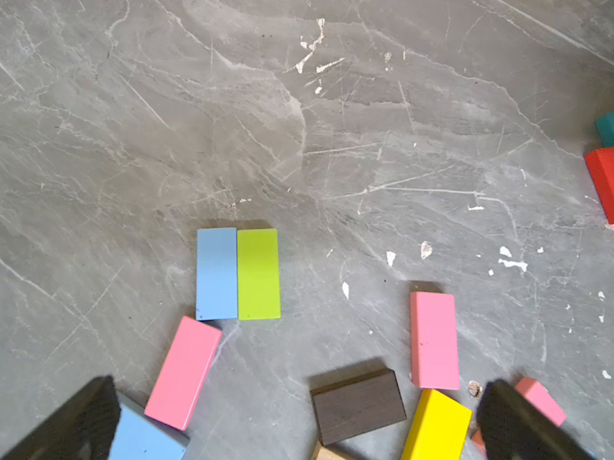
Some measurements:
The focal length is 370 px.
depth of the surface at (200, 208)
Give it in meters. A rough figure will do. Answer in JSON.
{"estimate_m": 0.29}

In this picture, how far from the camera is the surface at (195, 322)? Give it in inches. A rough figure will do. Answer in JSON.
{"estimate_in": 10}

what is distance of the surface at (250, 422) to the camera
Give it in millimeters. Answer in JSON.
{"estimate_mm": 269}

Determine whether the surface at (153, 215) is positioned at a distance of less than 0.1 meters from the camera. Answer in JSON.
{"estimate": false}

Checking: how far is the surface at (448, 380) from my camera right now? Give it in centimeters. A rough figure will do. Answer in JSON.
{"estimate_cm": 28}

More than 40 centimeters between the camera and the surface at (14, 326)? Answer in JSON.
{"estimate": false}

